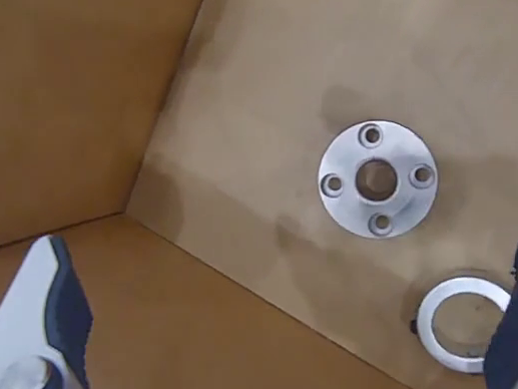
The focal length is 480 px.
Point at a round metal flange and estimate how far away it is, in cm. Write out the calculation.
Position in the image: (378, 175)
Endpoints: (318, 179), (437, 179)
Size in the image = 437 - 318 = 119 px
Real size ≈ 5.7 cm
Distance from the camera = focal length * real size / size in the image = 480 * 5.7 / 119 = 23.0 cm
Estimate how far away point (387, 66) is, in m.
0.234
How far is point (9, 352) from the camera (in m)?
0.088
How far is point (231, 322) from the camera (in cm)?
24.1
